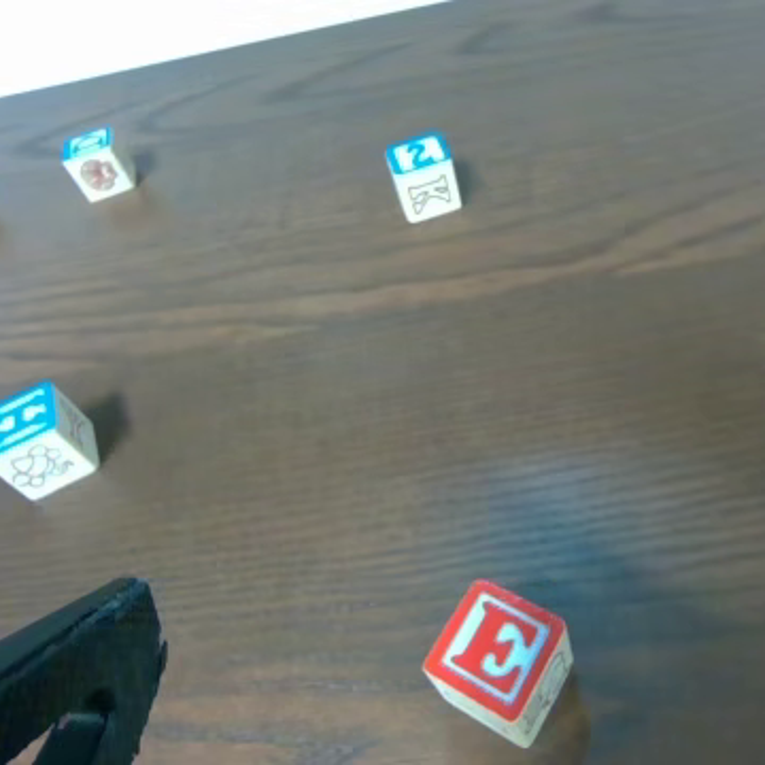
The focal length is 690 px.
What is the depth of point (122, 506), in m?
0.274
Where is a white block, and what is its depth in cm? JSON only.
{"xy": [419, 160], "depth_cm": 34.4}
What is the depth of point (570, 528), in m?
0.235
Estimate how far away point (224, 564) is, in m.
0.249
